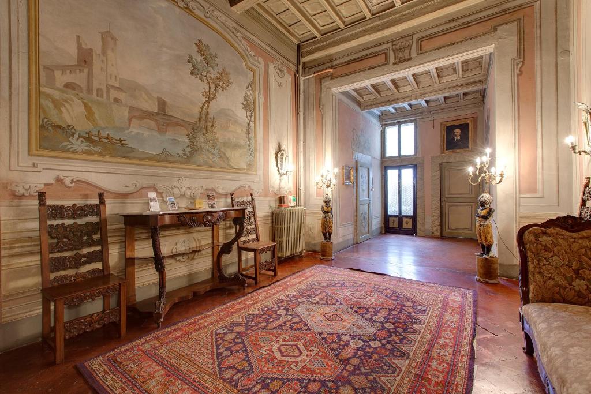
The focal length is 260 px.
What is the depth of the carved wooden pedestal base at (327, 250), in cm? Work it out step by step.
Edge pixels: (326, 240), (326, 260)
True size ≈ 36.9 cm
Apparent size = 260 − 240 = 20 px
Depth = focal length × true size / apparent size = 260 × 36.9 / 20 = 479.7 cm
